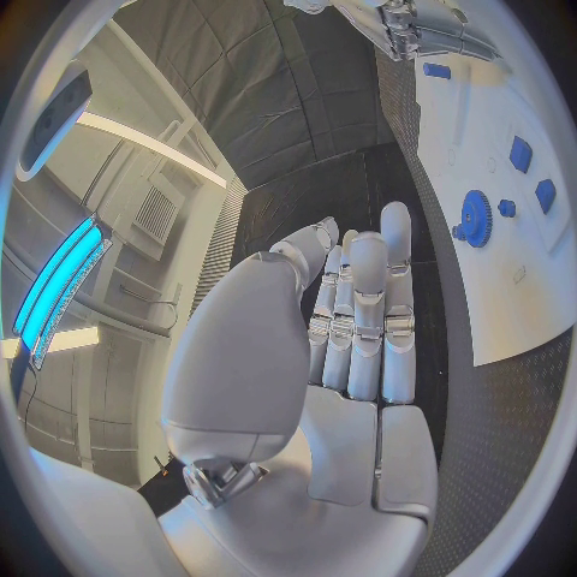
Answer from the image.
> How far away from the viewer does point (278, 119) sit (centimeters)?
95.9 cm
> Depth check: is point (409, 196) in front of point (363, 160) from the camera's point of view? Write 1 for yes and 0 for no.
1
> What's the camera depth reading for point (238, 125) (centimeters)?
100.2 cm
